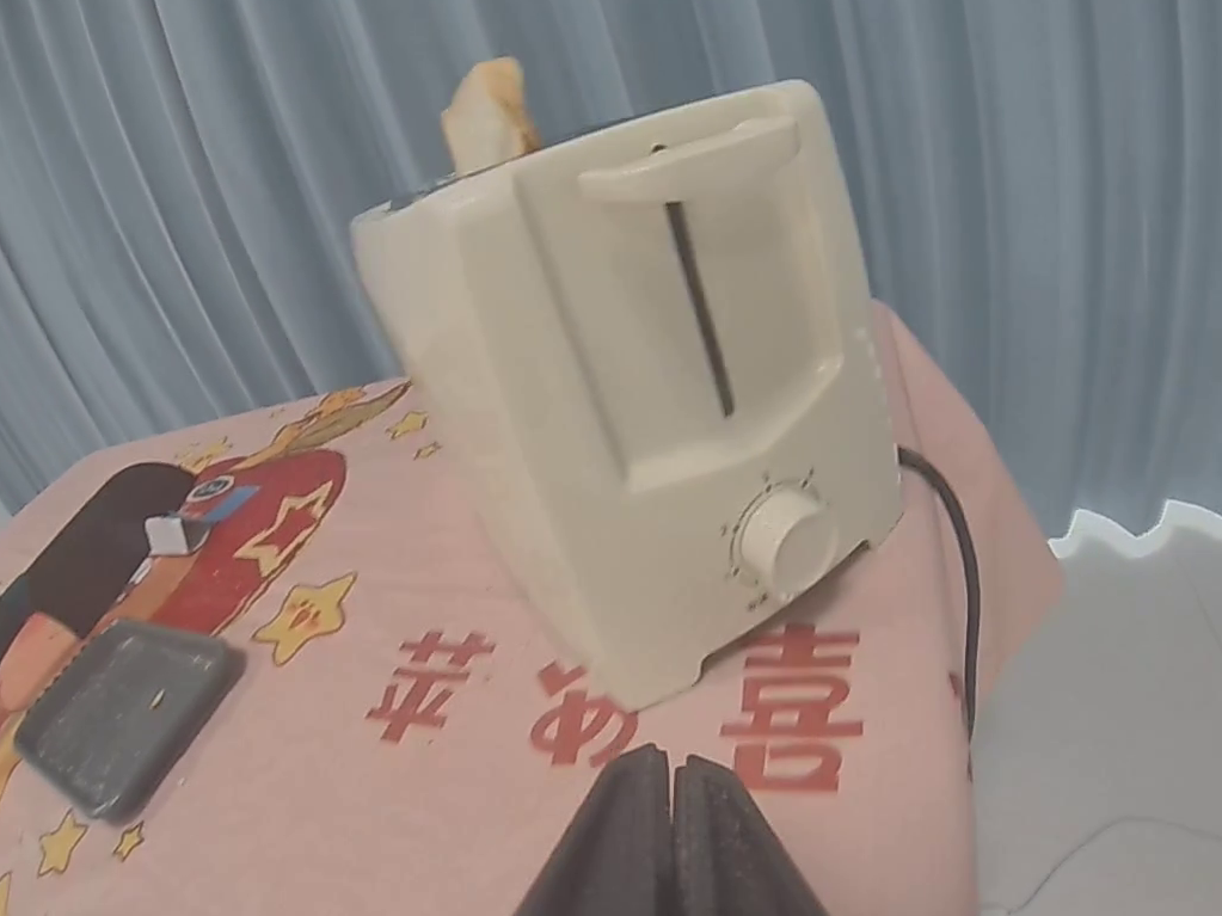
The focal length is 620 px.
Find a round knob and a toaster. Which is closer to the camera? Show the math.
Round knob: at (785, 535), depth: about 17.0 cm
Toaster: at (633, 325), depth: about 14.8 cm
Comparison: 14.8 < 17.0
Answer: toaster
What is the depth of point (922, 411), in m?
0.363
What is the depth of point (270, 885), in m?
0.156
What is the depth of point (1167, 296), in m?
0.814
